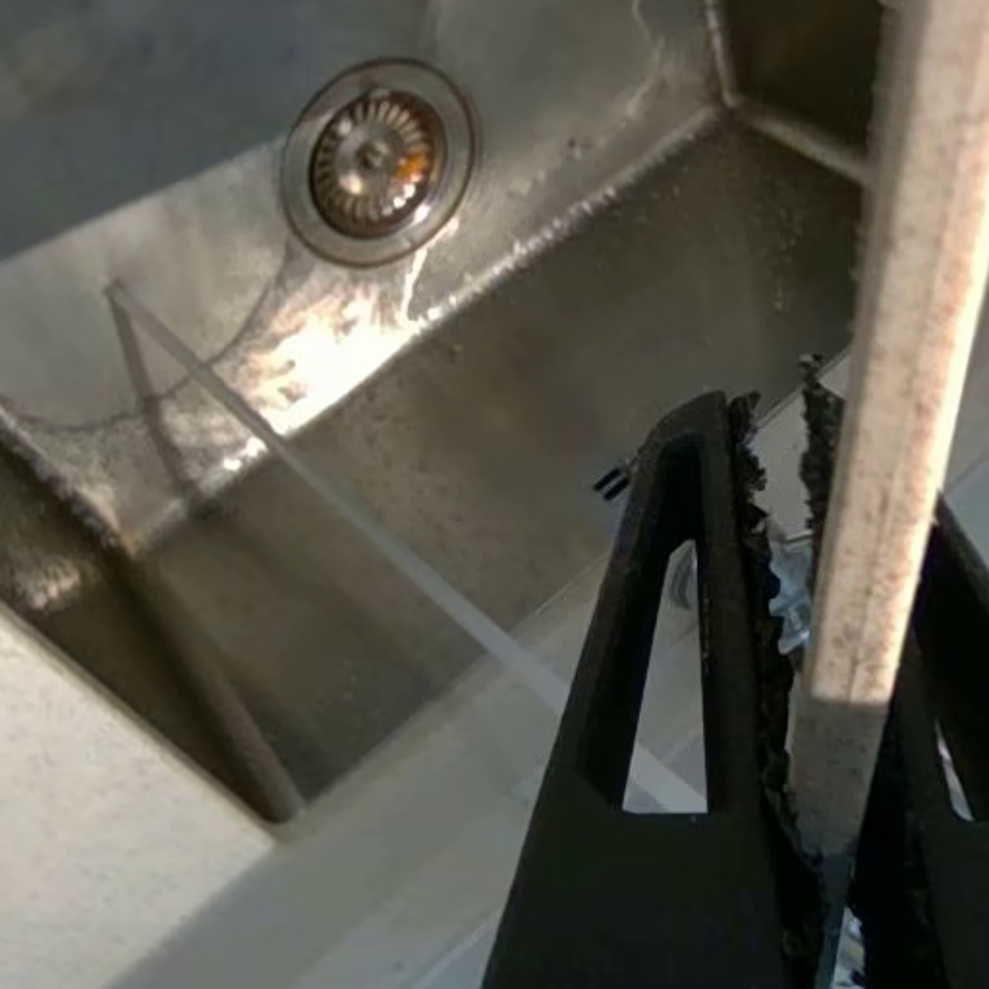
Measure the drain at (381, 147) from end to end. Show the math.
Real size ≈ 11.1 cm
Edge pixels: (343, 261), (410, 62)
Apparent size = √((410 - 343)² + (261 - 62)²) = 210 px
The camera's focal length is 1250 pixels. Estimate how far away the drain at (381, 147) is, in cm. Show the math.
Distance from the camera = focal length · real size / apparent size = 1250 · 11.1 / 210 = 66.1 cm
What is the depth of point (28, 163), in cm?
53.6
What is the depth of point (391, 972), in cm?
62.6
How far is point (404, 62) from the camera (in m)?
0.635
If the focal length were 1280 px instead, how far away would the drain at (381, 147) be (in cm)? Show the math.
Distance from the camera = focal length · real size / apparent size = 1280 · 11.1 / 210 = 67.7 cm
